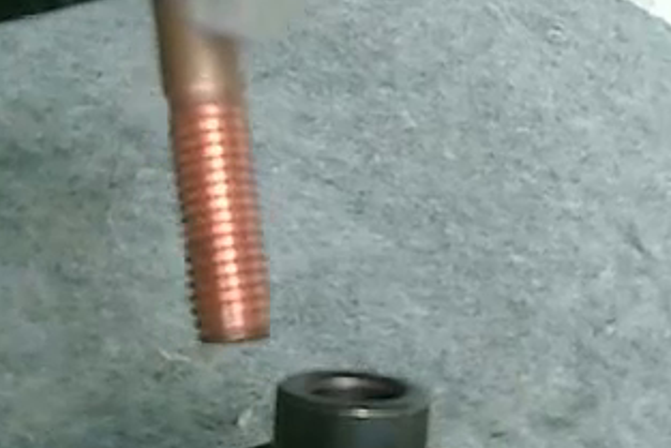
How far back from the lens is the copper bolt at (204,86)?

It's about 0.114 metres away.

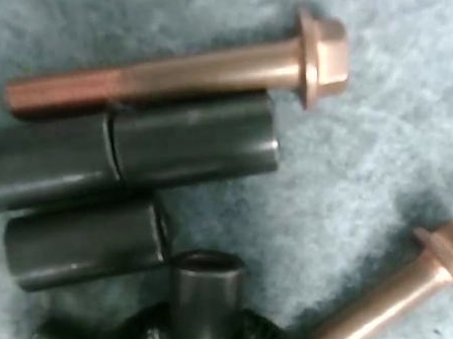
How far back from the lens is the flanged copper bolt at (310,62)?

It's about 0.089 metres away.

